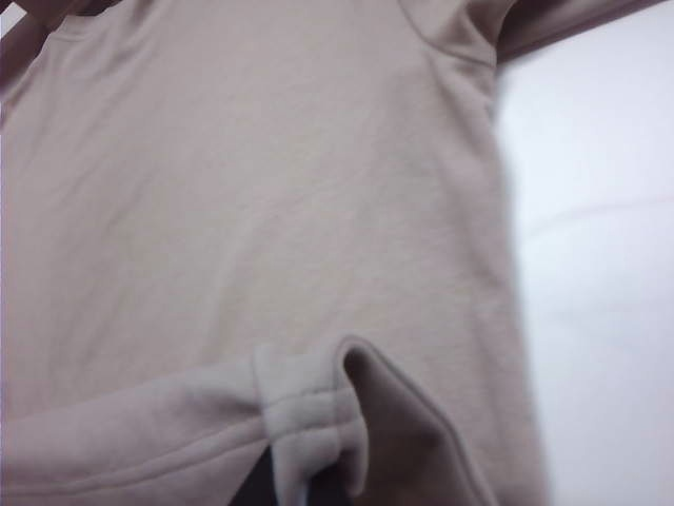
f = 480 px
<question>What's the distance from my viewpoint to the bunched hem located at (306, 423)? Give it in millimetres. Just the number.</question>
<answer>84</answer>
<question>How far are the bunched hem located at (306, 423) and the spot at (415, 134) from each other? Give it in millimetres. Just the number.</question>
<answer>146</answer>
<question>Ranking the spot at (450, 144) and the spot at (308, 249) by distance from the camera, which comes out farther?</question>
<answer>spot at (308, 249)</answer>
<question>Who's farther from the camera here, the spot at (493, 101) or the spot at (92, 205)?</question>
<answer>spot at (92, 205)</answer>
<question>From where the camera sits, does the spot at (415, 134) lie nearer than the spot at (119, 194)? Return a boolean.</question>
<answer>True</answer>
